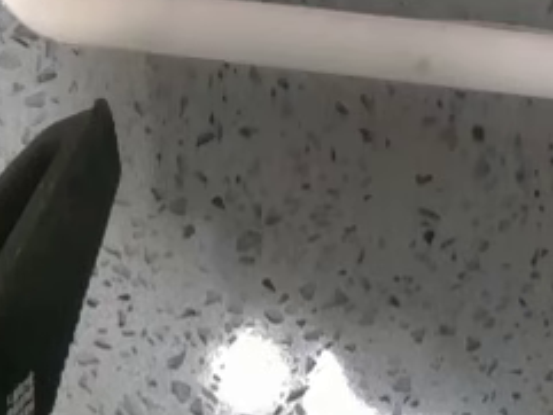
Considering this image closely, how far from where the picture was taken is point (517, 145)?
0.485 ft

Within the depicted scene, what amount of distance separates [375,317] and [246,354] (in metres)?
0.029

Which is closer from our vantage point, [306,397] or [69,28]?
[69,28]

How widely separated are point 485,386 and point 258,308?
50mm

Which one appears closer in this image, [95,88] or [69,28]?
[69,28]

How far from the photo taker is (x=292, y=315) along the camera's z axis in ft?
0.522

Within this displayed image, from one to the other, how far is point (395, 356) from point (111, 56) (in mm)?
87

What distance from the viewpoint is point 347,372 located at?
0.159 metres

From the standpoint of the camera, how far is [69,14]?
0.113 meters

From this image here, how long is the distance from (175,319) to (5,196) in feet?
0.224

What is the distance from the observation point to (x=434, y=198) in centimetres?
15.2

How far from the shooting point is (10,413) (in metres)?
0.089

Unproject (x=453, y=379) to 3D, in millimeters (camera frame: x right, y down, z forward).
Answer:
(37, 36, 156)

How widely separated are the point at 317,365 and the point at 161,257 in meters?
0.040

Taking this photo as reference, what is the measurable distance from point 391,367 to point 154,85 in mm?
77

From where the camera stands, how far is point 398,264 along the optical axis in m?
0.155

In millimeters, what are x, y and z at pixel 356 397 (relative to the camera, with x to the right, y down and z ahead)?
(17, 40, 160)

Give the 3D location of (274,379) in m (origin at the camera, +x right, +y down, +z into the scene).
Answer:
(0.000, 0.037, 0.162)

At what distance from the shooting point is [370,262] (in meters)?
0.155

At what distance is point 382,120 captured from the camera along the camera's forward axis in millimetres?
151
